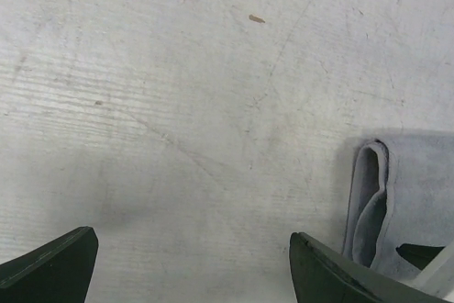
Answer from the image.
**Question:** How far ahead of the fingertips is the towel seen at x=425, y=193, measured along the gripper's pointing direction, in metres?
**Answer:** 0.114 meters

**Question:** Tell me which way, left or right, the TCP should go for the towel seen at x=425, y=193.
**Answer:** right

